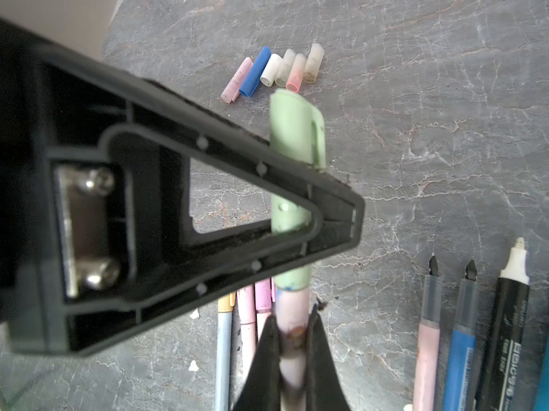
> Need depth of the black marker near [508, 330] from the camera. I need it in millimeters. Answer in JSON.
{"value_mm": 125}
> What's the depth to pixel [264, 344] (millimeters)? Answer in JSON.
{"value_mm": 80}
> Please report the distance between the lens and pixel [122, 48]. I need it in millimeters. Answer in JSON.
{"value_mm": 462}
